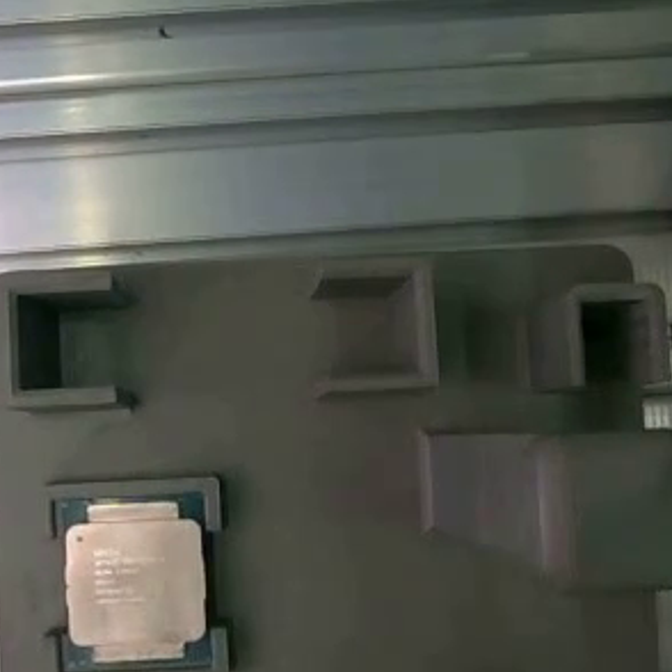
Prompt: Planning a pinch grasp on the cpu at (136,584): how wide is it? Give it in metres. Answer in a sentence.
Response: A grasp on the cpu at (136,584) requires a jaw opening of about 0.044 metres.

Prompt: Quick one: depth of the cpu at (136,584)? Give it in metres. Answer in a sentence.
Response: Looking through the camera, the cpu at (136,584) is about 0.282 metres away.

